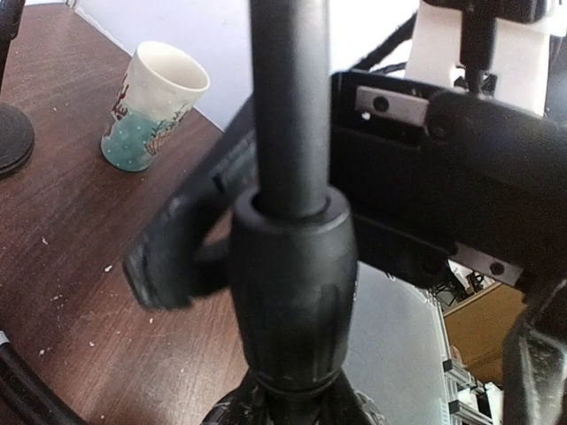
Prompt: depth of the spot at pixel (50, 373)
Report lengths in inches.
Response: 6

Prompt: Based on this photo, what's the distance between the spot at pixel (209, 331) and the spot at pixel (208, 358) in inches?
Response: 1

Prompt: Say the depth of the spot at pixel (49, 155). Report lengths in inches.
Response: 10

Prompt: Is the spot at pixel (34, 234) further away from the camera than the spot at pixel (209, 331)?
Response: no

